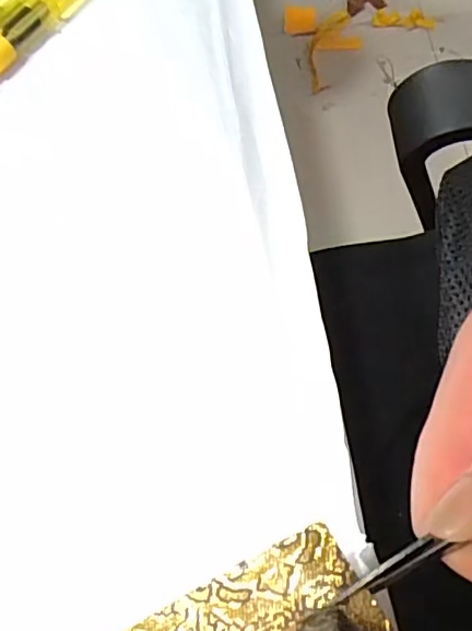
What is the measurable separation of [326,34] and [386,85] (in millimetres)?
166

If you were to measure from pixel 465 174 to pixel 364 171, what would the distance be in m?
0.877

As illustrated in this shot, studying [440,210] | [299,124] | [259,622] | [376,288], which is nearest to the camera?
[259,622]

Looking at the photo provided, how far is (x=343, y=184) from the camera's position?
1.137m

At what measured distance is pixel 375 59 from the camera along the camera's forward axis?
3.810ft

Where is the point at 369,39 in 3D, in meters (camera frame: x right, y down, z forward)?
(0.253, -0.519, 1.181)

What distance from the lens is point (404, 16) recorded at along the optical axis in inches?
47.38

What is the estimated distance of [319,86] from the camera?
45.07 inches

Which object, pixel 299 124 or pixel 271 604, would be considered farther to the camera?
pixel 299 124

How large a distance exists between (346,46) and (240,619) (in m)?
1.209

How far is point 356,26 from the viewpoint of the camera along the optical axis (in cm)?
118.1

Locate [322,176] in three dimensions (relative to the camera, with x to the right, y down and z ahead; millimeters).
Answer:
(160, -255, 1138)

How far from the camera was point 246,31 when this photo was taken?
25.7 centimetres

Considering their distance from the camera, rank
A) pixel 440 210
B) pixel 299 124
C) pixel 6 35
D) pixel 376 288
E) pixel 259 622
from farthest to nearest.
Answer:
1. pixel 299 124
2. pixel 376 288
3. pixel 440 210
4. pixel 6 35
5. pixel 259 622

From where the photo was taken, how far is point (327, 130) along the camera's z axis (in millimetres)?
1136

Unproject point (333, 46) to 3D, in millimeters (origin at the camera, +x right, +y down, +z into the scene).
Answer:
(184, -504, 1174)

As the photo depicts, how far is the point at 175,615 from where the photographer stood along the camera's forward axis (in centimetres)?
13.2

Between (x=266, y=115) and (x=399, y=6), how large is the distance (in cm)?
114.5

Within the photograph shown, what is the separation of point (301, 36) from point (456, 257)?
1.052 meters

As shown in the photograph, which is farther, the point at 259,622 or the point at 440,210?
the point at 440,210

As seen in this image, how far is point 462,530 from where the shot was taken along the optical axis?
112 mm

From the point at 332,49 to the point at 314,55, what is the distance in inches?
1.49

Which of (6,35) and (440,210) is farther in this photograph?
(440,210)
